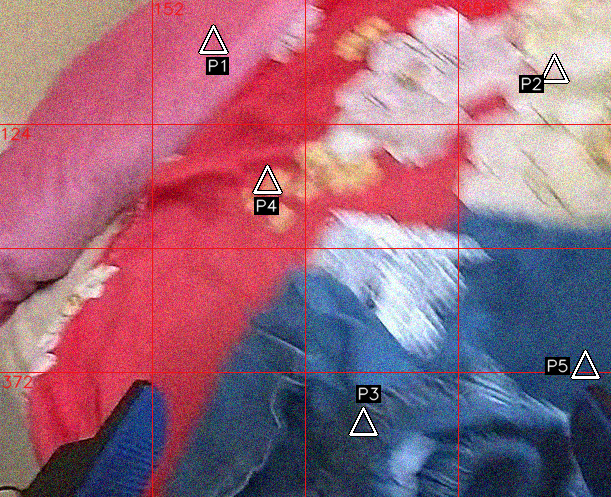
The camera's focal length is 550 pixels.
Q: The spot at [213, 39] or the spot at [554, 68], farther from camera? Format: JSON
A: {"answer": "spot at [213, 39]"}
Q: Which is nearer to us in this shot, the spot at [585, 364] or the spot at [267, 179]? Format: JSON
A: {"answer": "spot at [585, 364]"}
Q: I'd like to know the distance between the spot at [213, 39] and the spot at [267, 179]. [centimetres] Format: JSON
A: {"answer_cm": 32.6}
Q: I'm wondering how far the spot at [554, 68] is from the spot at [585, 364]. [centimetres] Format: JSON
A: {"answer_cm": 19.7}
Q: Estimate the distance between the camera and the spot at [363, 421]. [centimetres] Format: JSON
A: {"answer_cm": 13.7}
